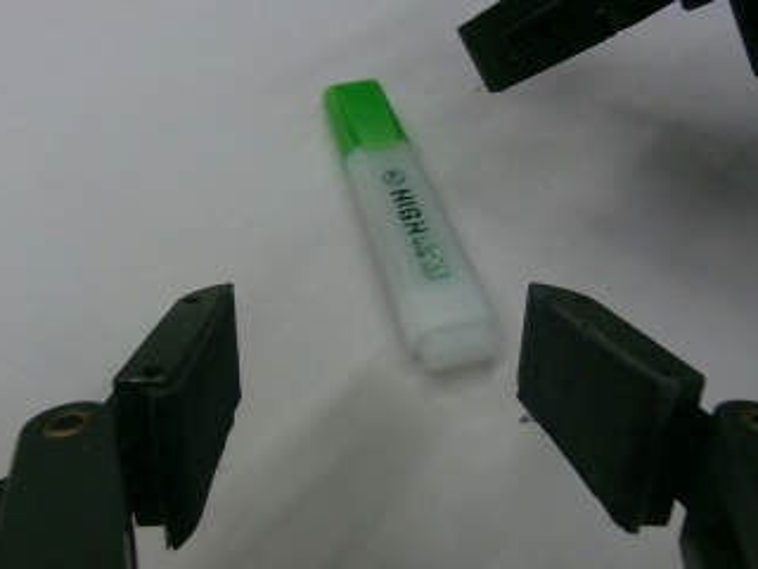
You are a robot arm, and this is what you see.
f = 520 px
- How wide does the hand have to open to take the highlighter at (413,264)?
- 2.5 centimeters
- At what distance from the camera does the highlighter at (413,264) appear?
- 15.5 centimeters
